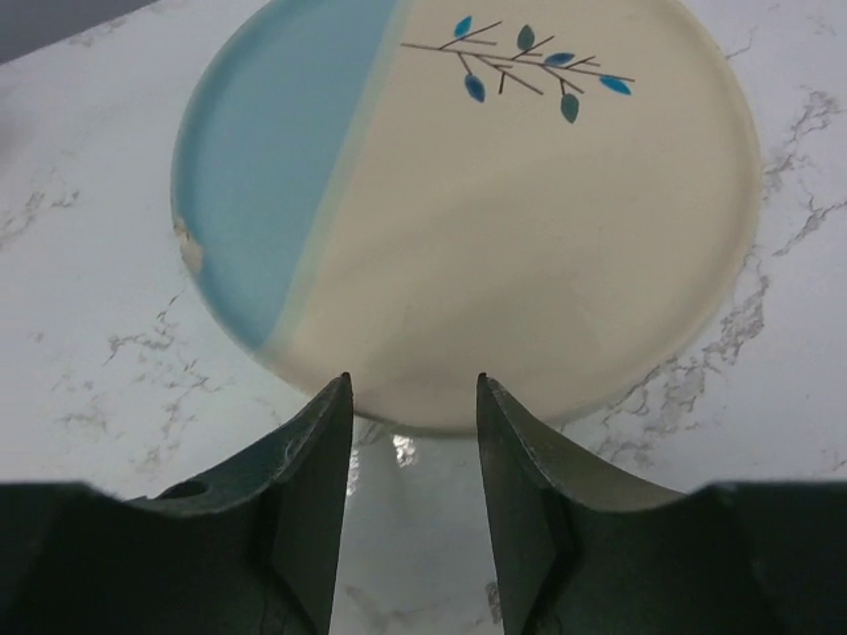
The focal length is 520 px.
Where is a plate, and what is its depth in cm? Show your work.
Pixel: (433, 192)
Endpoints: (175, 215), (756, 215)
Size in pixels = 756 - 175 = 581 px
Real size ≈ 20.9 cm
Depth = focal length × real size / size in pixels = 520 × 20.9 / 581 = 18.7 cm
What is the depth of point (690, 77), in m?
0.198
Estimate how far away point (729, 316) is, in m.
0.171
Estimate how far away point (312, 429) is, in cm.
10.3
